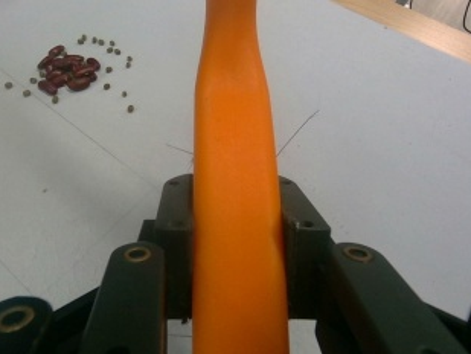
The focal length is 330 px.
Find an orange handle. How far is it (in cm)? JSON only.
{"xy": [240, 305], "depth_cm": 7.6}
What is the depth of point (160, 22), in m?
0.309
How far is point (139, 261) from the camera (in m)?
0.070
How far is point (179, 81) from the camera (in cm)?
26.9
